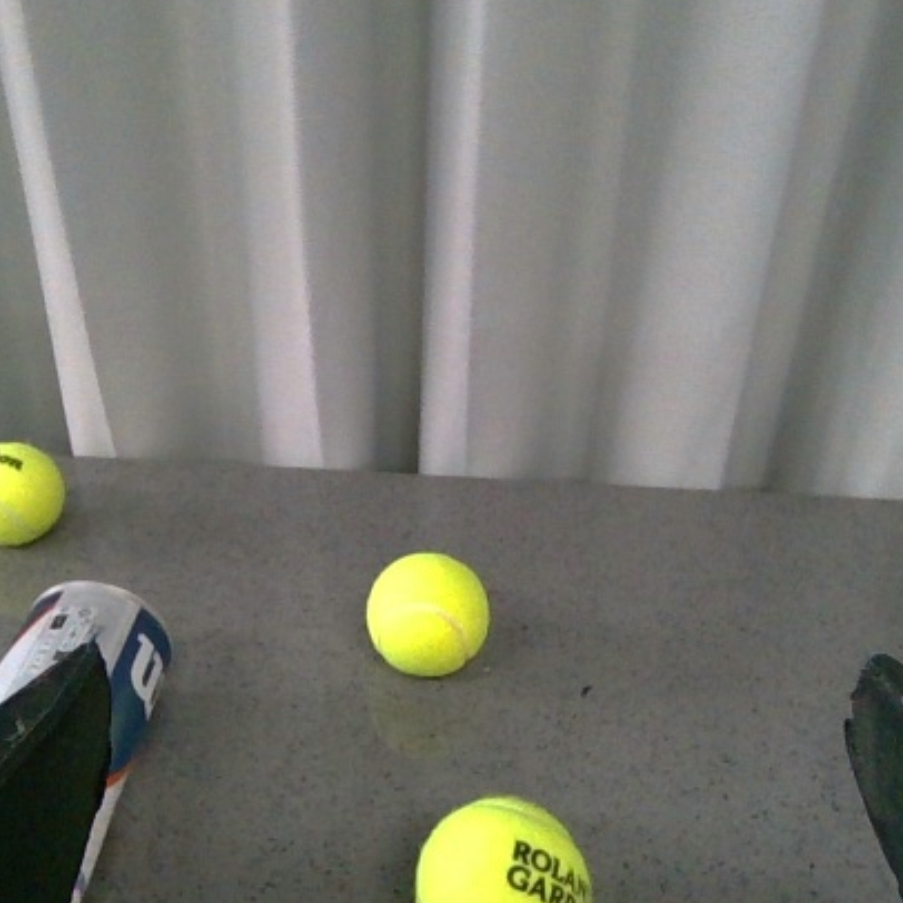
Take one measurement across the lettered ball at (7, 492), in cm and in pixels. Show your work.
Physical size ≈ 6.8 cm
Edges: (7, 443), (7, 546)
Size in pixels = 546 - 443 = 103 px
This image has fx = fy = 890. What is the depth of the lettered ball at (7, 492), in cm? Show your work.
Depth = focal length × physical size / size in pixels = 890 × 6.8 / 103 = 58.8 cm
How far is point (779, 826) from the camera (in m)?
0.413
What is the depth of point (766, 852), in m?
0.400
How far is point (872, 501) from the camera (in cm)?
66.7
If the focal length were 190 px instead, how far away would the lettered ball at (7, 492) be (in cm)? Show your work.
Depth = focal length × physical size / size in pixels = 190 × 6.8 / 103 = 12.5 cm
